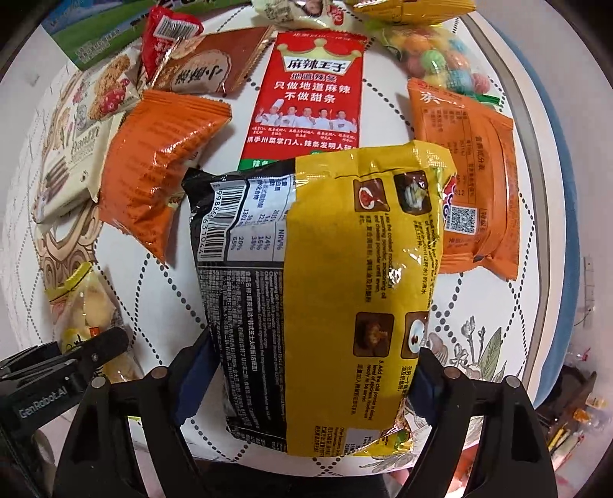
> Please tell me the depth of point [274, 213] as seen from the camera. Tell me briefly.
Around 9.0 cm.
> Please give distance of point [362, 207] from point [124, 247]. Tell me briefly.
~16.4 cm
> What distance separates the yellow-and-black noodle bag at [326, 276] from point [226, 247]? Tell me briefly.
Looks like 4.0 cm.
